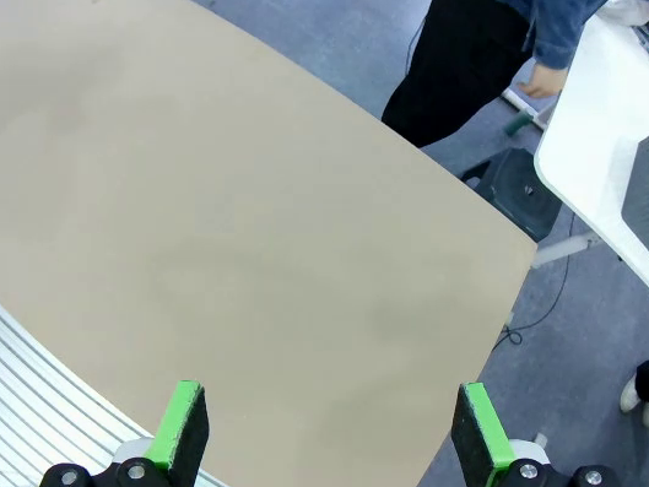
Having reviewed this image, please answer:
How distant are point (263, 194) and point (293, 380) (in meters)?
0.27

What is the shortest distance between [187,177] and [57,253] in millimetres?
225

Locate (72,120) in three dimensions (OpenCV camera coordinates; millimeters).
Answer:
(-403, -200, 615)

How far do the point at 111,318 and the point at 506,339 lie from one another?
1.56 metres

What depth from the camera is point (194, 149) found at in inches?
25.40

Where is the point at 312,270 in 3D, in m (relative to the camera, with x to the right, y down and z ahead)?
(-0.018, 0.039, 0.637)

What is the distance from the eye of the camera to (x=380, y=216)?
0.68 meters

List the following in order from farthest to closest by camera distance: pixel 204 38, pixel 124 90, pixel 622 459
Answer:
pixel 622 459
pixel 204 38
pixel 124 90

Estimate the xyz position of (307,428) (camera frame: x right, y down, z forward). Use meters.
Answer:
(-0.025, 0.256, 0.577)

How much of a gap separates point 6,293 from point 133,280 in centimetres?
20.5

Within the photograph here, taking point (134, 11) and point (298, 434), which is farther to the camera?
point (134, 11)

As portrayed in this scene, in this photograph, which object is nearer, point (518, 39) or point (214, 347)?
point (214, 347)

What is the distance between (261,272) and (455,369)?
32.9cm

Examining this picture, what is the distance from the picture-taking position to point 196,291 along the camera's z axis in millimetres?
594

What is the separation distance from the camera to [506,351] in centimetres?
167.2

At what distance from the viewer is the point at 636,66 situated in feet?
3.29

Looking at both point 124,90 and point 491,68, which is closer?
point 124,90

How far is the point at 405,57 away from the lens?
6.248ft

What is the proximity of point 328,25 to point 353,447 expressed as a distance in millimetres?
1810

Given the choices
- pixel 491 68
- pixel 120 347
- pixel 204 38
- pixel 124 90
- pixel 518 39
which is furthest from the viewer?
pixel 491 68

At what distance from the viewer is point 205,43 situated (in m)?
0.70

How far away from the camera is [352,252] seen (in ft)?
2.15

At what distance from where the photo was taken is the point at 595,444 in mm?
1647
